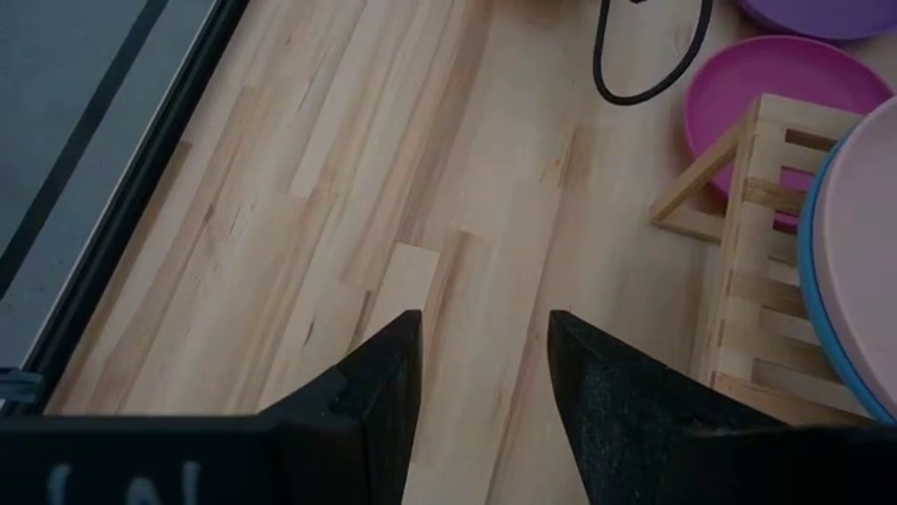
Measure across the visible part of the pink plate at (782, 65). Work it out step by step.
Physical size ≈ 17.1 cm
Edge pixels: (686, 107), (860, 63)
Size in the image = sqrt((860 - 686)^2 + (107 - 63)^2) = 179 px
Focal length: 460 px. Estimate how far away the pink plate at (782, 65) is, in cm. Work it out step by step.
Distance from the camera = focal length * physical size / size in the image = 460 * 17.1 / 179 = 43.9 cm
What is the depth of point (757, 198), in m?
0.243
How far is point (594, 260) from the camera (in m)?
0.409
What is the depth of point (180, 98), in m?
0.459
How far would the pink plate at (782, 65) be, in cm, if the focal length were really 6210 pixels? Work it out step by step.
Distance from the camera = focal length * physical size / size in the image = 6210 * 17.1 / 179 = 593.2 cm
